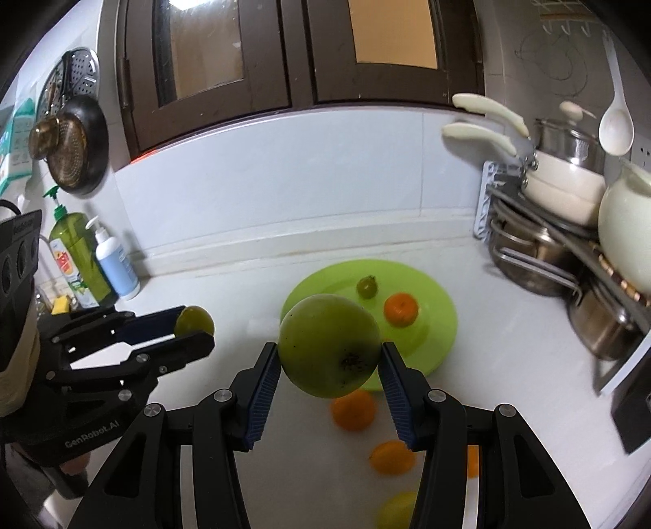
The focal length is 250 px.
The z-distance from the camera to the point at (466, 280) is 360 mm.
Measured from the camera, the point at (446, 246) is 442 mm away.
distance from the point at (516, 388) to the point at (326, 64) is roughly 557 mm
In camera coordinates, the point at (466, 196) has a depth of 424 mm.
The camera depth at the point at (144, 118) is 323 mm.
By my estimate, the point at (326, 64) is 319 mm from the camera.
Measured from the camera, the point at (135, 142) is 348 mm away.
Between the point at (466, 196) and the point at (144, 118), the distance is 675 mm.
